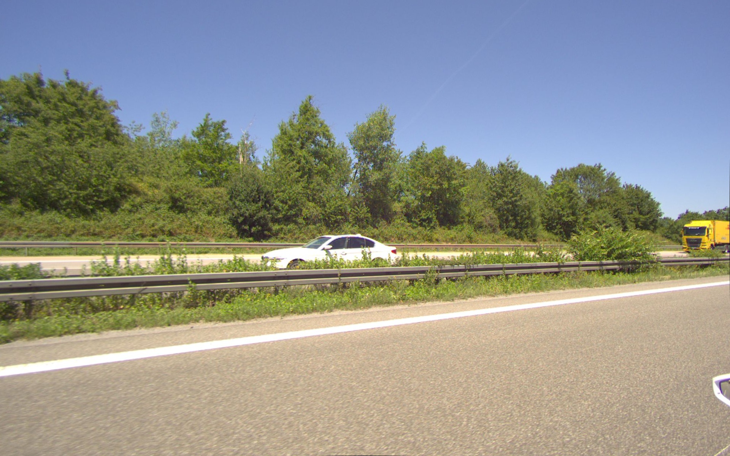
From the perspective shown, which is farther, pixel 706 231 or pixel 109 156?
pixel 706 231

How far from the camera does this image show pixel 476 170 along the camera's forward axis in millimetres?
50934

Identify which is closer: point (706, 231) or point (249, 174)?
point (249, 174)

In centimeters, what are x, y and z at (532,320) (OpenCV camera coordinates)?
(282, 147, 640)

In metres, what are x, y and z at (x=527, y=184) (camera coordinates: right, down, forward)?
(23.45, -6.44, 54.84)

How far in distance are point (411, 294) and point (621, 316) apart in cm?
395

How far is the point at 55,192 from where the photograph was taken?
24.2m

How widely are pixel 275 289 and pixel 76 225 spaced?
23.3 metres

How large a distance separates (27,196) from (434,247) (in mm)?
26036

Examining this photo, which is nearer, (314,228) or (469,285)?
(469,285)

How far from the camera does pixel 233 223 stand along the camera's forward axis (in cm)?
2899

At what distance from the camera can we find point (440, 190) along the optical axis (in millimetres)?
46428

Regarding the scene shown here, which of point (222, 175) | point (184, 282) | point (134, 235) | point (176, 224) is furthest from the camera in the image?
point (222, 175)

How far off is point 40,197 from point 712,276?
36.1 meters

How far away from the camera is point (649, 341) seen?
531cm

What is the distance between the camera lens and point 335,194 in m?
33.7

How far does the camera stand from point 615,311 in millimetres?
7346

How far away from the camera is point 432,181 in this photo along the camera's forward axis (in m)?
38.8

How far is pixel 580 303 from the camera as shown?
8.07m

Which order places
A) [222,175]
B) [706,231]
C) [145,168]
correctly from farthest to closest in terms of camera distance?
1. [706,231]
2. [222,175]
3. [145,168]

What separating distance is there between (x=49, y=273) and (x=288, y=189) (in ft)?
83.9

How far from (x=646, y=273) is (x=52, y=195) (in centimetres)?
3290

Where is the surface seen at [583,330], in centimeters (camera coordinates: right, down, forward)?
(336, 150, 584)
